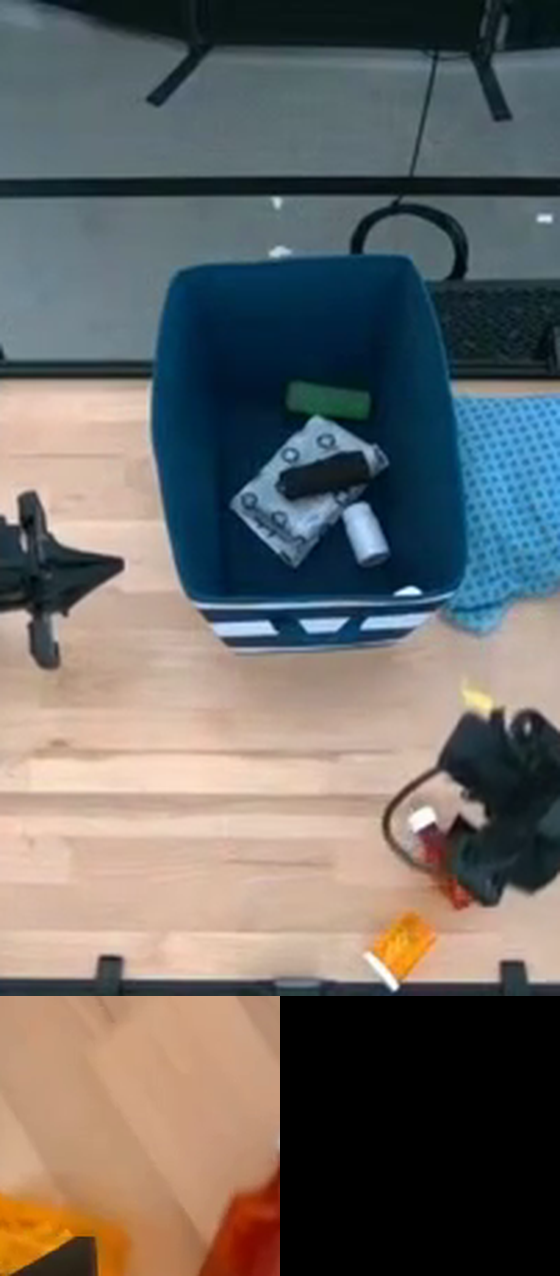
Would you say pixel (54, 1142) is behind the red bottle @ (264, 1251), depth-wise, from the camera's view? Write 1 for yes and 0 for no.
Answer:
1
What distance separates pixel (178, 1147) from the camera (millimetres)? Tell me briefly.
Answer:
252 mm or so.
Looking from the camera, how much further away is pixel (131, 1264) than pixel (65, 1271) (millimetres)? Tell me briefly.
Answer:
176 mm farther.
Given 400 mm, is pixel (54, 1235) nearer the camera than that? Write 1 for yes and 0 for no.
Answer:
1
